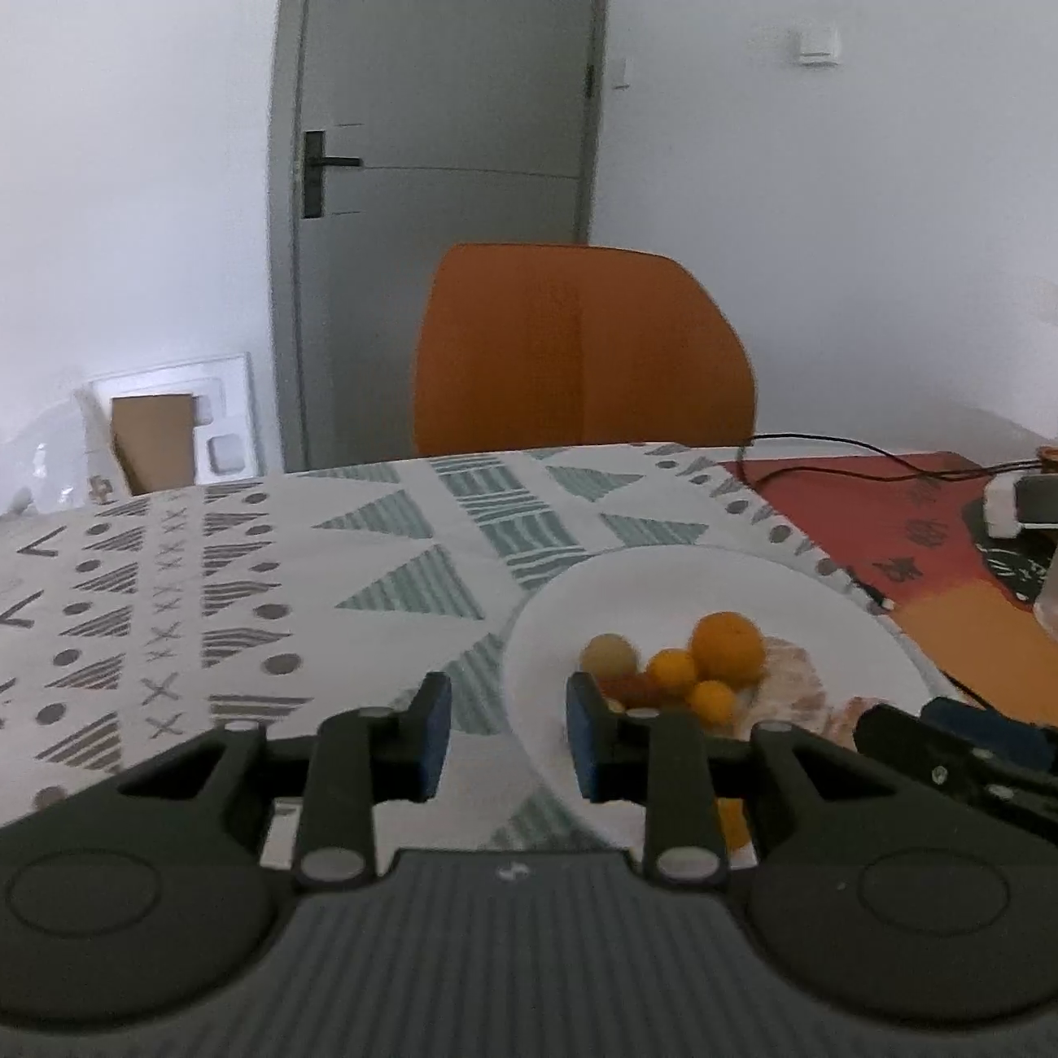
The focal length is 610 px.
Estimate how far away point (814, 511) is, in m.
0.48
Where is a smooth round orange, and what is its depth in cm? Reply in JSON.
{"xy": [727, 648], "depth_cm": 27.0}
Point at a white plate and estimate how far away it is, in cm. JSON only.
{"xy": [650, 596], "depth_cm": 31.3}
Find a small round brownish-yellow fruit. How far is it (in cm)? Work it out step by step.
Pixel: (609, 655)
Edge pixels: (580, 660), (635, 652)
Apparent span = sqrt((635 - 580)^2 + (660 - 652)^2) = 56 px
Actual span ≈ 2.6 cm
Distance = focal length * actual span / apparent span = 610 * 2.6 / 56 = 28.3 cm
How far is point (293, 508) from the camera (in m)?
0.41
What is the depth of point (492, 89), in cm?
129.0
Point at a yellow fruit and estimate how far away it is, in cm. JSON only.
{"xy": [714, 703], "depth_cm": 24.9}
